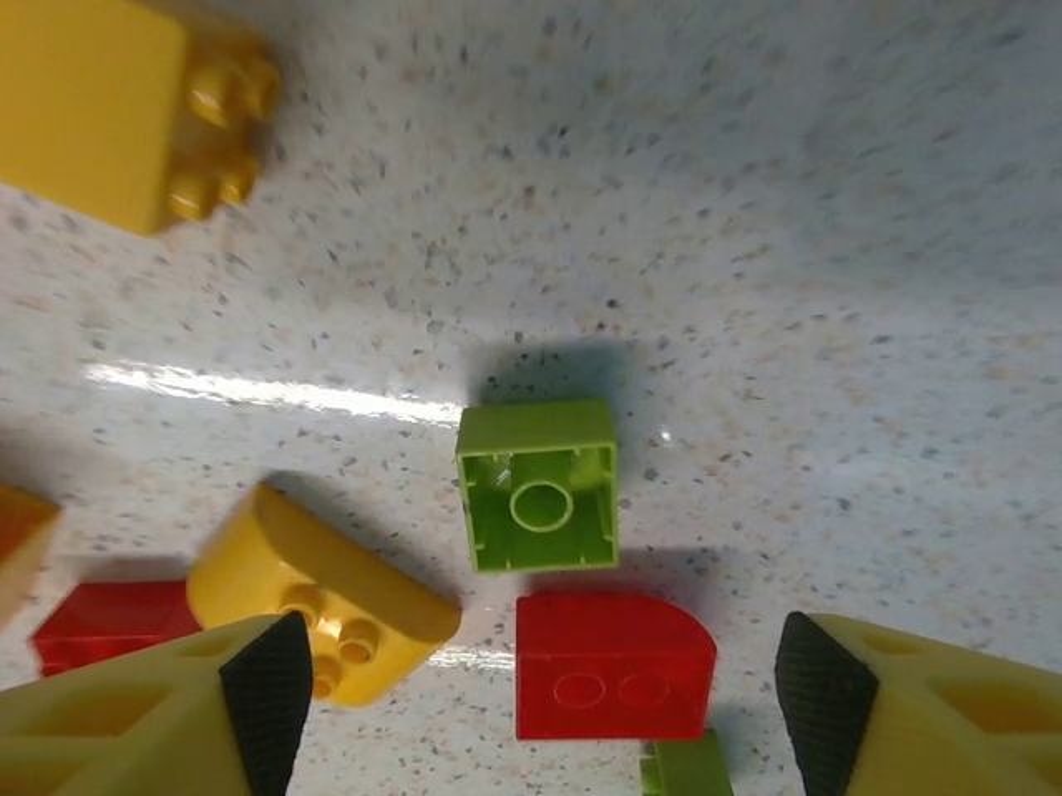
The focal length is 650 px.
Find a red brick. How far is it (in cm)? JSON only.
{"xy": [616, 664], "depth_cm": 15.6}
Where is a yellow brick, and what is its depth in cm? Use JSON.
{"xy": [322, 597], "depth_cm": 14.8}
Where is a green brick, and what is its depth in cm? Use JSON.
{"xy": [536, 485], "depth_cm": 13.3}
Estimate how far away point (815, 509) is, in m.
0.162
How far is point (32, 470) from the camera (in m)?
0.154
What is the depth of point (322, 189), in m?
0.126
